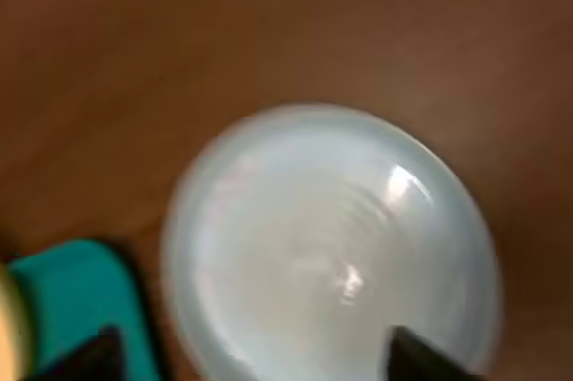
fingertips—the blue plate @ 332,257 distance? Measured at the fingertips, my distance to the blue plate is 15.4 centimeters.
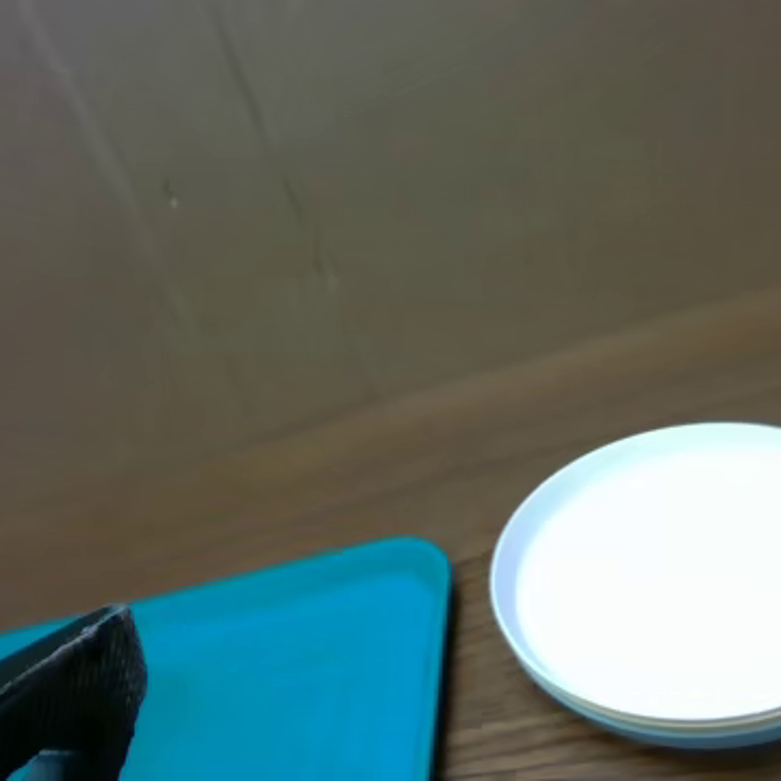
fingertips—the white plate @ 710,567 distance? Measured at the fingertips, my distance to the white plate is 27.0 centimeters.
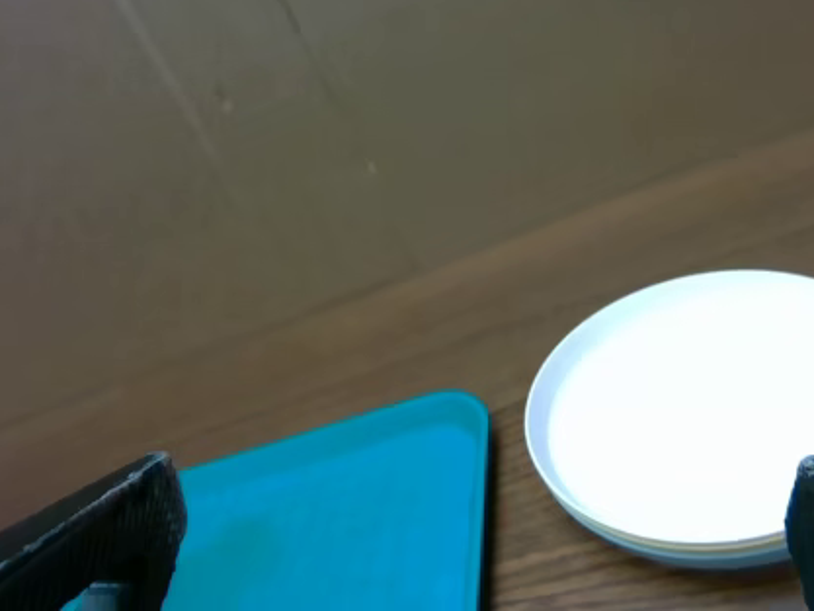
fingertips—the plates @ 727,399 distance? Measured at the fingertips, my distance to the plates is 27.4 centimeters.
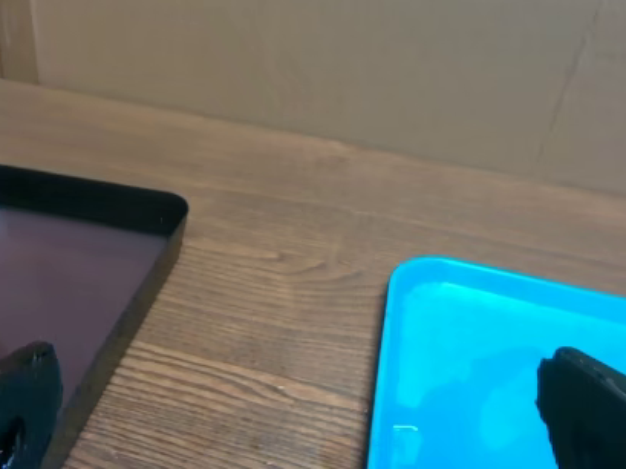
fingertips—the dark maroon tray @ 89,262 distance? Measured at the fingertips, my distance to the dark maroon tray @ 89,262 is 30.9 centimeters.
